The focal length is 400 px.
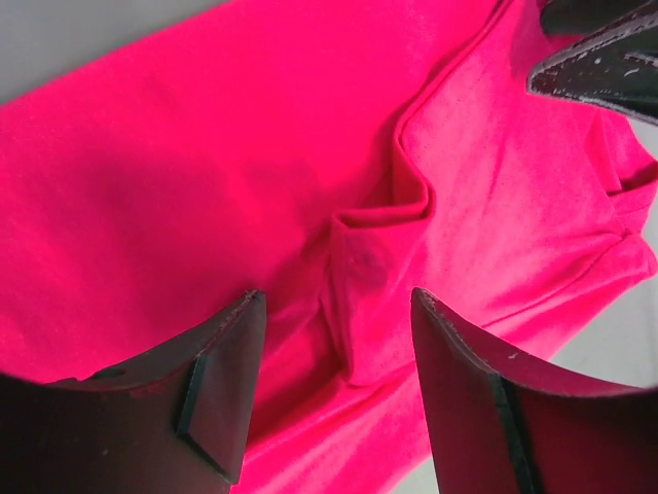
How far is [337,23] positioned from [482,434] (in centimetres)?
13.7

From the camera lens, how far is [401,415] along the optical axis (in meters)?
0.20

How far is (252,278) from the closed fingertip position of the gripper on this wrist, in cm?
3.2

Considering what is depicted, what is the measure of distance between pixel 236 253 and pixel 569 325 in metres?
0.21

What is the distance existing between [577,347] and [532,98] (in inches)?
7.15

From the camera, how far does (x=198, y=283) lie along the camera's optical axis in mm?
140

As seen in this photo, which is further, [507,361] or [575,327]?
[575,327]

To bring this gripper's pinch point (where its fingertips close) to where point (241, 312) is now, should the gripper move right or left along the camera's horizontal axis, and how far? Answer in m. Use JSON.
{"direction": "left", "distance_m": 0.028}

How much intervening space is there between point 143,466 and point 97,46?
0.11m

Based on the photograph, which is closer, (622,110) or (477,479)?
(477,479)

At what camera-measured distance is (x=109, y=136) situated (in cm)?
11.8

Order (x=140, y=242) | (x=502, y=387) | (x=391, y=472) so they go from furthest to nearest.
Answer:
(x=391, y=472)
(x=140, y=242)
(x=502, y=387)

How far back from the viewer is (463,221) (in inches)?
7.72

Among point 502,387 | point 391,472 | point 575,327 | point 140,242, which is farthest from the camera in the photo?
point 575,327

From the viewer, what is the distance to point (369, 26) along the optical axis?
0.490ft

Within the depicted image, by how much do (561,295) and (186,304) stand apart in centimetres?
21.0

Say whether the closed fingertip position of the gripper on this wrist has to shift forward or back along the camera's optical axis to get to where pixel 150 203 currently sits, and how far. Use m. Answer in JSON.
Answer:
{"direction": "back", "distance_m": 0.022}

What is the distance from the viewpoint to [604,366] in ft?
1.01

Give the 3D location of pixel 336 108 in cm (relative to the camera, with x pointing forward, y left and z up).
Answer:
(15.1, -0.1, 5.2)

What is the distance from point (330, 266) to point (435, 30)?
0.345 ft

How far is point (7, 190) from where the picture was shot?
108mm

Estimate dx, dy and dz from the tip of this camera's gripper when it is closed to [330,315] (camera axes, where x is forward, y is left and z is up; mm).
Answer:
(15, 2, -9)

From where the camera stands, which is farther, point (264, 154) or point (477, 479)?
point (264, 154)

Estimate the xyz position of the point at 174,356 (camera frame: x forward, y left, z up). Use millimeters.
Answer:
(86, 34, -23)

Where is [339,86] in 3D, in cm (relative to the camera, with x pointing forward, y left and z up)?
(15.0, -0.2, 6.0)

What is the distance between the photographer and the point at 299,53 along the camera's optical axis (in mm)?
140

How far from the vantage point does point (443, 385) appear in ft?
0.34
